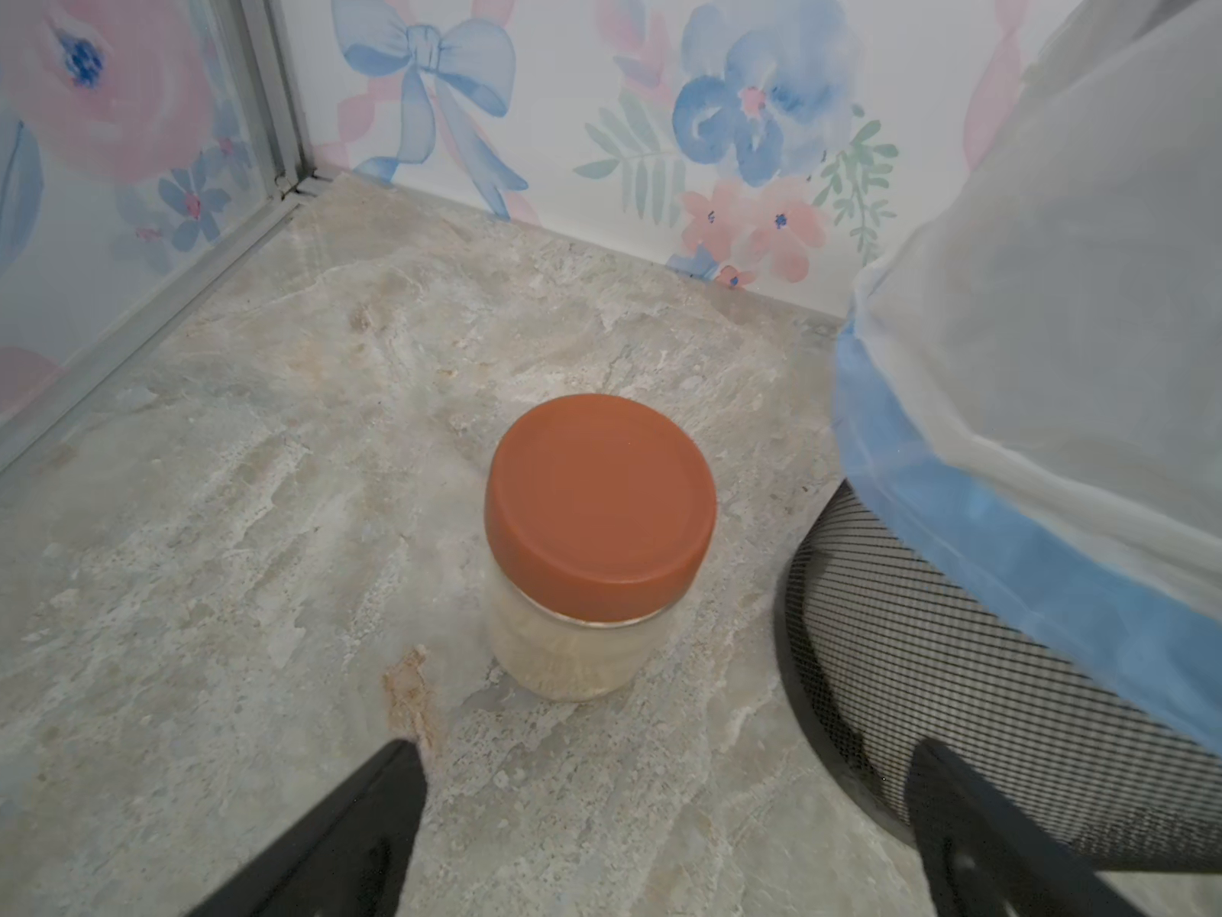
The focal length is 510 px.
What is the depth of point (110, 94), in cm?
32.3
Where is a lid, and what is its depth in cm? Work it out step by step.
Location: (598, 498)
Edges: (489, 477), (710, 539)
Size in the image = √((710 - 489)² + (539 - 477)²) = 230 px
True size ≈ 7.6 cm
Depth = focal length × true size / size in the image = 510 × 7.6 / 230 = 16.9 cm
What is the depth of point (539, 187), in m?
0.49
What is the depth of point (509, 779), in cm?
21.7
